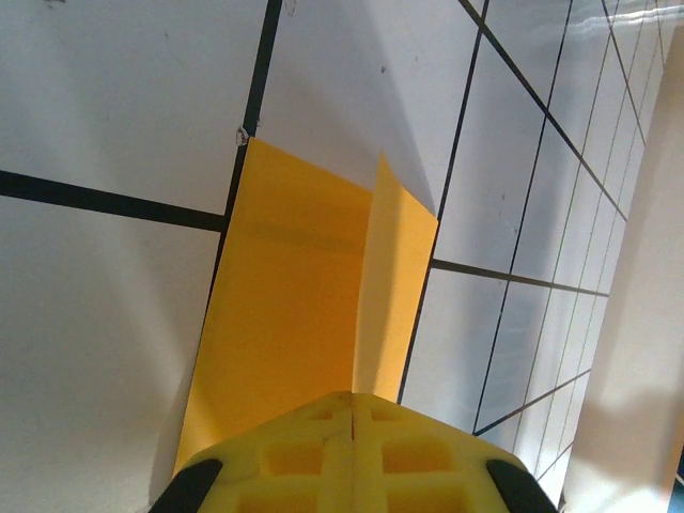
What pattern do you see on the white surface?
A grid of dark lines
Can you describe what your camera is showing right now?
A folded orange-yellow sheet, which looks like paper, is in front of my yellow gripper. Behind it is a white tiled surface with dark lines, crossed by patches of light and shadow. A plain pale surface runs along the right side.
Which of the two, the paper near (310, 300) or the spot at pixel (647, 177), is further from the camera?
The spot at pixel (647, 177) is further.
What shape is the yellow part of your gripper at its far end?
It narrows to a blunt, wedge-like tip with sloping sides.
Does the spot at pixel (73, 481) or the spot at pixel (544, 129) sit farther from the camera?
The spot at pixel (544, 129) lies farther out.
